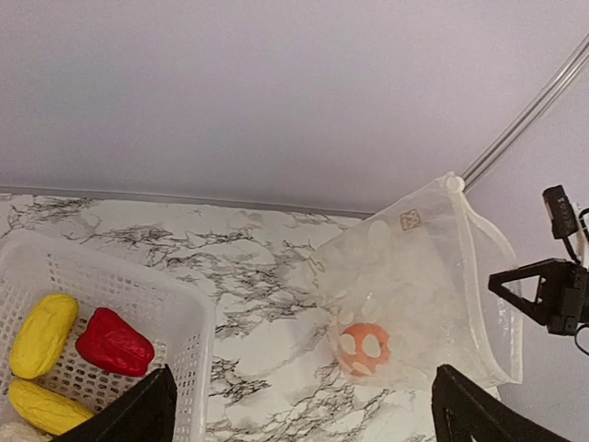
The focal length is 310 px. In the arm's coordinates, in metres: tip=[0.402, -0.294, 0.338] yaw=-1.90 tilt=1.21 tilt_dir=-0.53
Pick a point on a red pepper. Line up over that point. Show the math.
Red pepper: at (109, 344)
Spot straight below the gripper: (194, 425)
Error right in the image ≈ -0.101 m
Error up in the image ≈ 0.069 m
Image right, in the arm's axes = (cos(yaw), sin(yaw)) = (cos(-1.90), sin(-1.90)) = (-0.323, -0.946)
Image up, in the arm's axes = (-sin(yaw), cos(yaw)) = (0.946, -0.323)
Move = error right × image right + error up × image up = -0.101 × (-0.323, -0.946) + 0.069 × (0.946, -0.323) = (0.098, 0.073) m
Target = tip + move = (0.402, -0.294) + (0.098, 0.073) = (0.500, -0.221) m
Distance to move = √(0.098² + 0.073²) = 0.122 m
Lined up already (within 0.02 m)? 0.122 ≥ 0.02, so no
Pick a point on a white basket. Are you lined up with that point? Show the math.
White basket: at (168, 310)
Spot straight below the gripper: (194, 425)
Error right in the image ≈ -0.043 m
Error up in the image ≈ 0.132 m
Image right, in the arm's axes = (cos(yaw), sin(yaw)) = (cos(-1.90), sin(-1.90)) = (-0.323, -0.946)
Image up, in the arm's axes = (-sin(yaw), cos(yaw)) = (0.946, -0.323)
Move = error right × image right + error up × image up = -0.043 × (-0.323, -0.946) + 0.132 × (0.946, -0.323) = (0.139, -0.002) m
Target = tip + move = (0.402, -0.294) + (0.139, -0.002) = (0.541, -0.296) m
Distance to move = √(0.139² + (-0.002)²) = 0.139 m
Lined up (within 0.02 m)? 0.139 ≥ 0.02, so no
